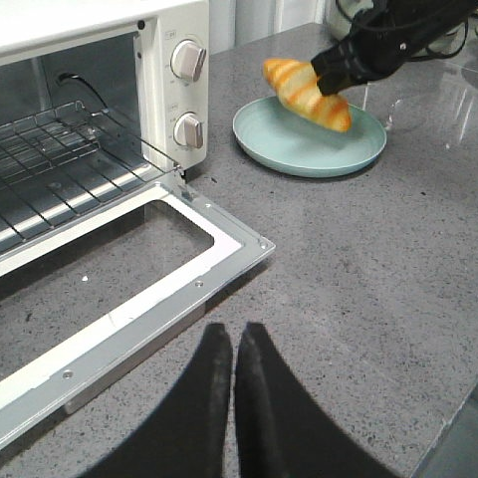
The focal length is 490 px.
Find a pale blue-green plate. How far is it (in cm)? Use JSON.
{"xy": [290, 144], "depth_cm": 64.0}
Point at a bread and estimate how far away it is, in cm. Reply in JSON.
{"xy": [292, 79], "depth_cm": 59.8}
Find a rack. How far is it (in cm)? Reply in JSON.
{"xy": [11, 164], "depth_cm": 51.0}
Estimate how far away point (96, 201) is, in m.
0.465
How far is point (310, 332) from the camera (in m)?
0.410
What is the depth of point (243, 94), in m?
0.757
